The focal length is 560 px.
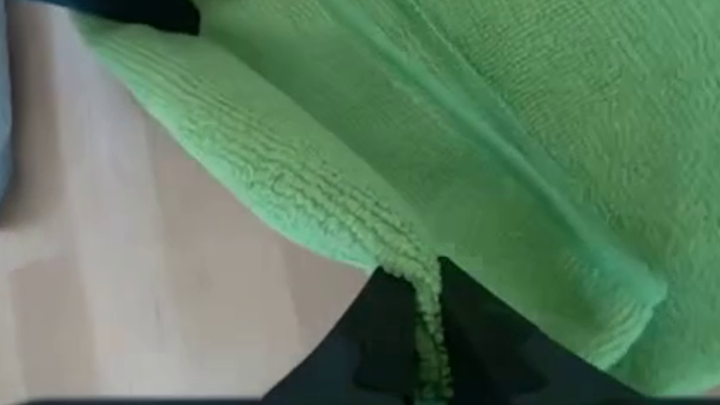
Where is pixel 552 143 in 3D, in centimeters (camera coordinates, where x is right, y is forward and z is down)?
(4.8, 13.8, -1.5)

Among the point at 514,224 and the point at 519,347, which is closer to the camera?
the point at 519,347

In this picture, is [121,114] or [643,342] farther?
[121,114]

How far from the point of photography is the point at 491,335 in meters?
0.072

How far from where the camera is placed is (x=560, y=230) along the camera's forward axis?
0.136m

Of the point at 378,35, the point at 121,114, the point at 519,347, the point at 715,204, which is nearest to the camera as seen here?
the point at 519,347

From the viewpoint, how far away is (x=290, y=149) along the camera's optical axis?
12.2 cm

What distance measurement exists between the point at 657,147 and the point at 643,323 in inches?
1.59

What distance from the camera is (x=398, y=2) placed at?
0.523 ft

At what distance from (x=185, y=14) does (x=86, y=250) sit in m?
0.098

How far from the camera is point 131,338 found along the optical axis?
205mm

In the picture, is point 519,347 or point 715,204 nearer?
point 519,347

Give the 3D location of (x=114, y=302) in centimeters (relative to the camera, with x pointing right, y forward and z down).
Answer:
(-9.1, 21.0, 3.7)

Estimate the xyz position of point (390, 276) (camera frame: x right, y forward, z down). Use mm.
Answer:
(5, 95, 13)

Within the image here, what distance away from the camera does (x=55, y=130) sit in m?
0.227

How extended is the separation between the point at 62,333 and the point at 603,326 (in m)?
0.200

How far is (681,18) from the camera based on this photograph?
0.125m

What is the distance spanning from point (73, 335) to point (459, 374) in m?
0.193

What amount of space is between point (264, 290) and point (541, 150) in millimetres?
94

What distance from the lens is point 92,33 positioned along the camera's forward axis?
0.184 m

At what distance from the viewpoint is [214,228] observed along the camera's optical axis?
18.8 cm

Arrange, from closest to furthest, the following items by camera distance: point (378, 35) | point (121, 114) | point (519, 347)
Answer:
point (519, 347) → point (378, 35) → point (121, 114)

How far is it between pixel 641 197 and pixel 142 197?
6.42 inches
